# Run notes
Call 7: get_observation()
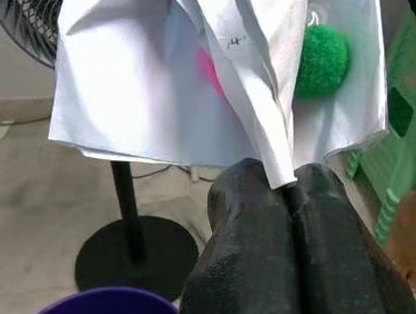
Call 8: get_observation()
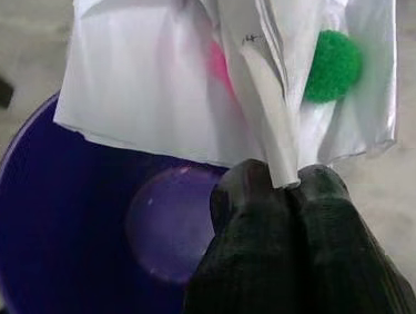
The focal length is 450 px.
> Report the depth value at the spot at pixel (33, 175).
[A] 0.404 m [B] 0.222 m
A
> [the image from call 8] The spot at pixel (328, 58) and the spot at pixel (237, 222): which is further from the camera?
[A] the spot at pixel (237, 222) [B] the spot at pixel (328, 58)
B
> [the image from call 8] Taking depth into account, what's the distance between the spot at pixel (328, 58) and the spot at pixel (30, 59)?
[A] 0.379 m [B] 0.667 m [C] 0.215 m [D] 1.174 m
B
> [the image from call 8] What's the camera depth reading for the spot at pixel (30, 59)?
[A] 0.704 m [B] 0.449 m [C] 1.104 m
A
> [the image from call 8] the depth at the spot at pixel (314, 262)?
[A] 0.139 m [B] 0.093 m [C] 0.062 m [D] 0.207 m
C
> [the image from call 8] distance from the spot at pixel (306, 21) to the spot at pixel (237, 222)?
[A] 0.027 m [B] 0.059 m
B
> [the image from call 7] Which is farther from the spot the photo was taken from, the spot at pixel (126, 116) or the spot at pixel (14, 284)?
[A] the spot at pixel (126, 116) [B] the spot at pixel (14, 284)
B
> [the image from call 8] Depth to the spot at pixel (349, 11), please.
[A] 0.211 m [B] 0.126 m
B
